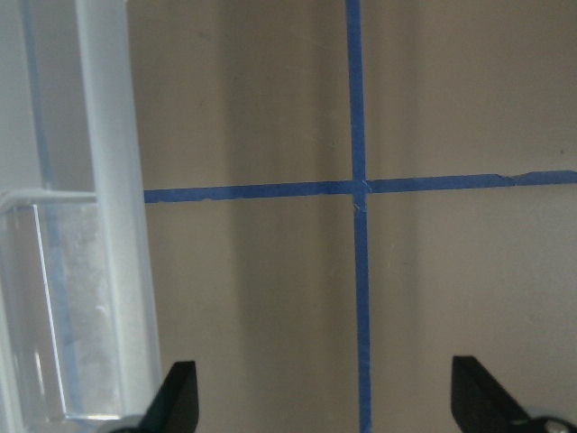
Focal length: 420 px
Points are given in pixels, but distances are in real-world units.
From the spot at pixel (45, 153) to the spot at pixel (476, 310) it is 0.35 metres.
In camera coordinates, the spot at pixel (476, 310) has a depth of 0.33 metres.
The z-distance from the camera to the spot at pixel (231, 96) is 0.31 metres.
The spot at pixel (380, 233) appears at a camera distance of 0.32 metres.
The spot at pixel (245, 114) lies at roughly 0.31 metres from the camera.
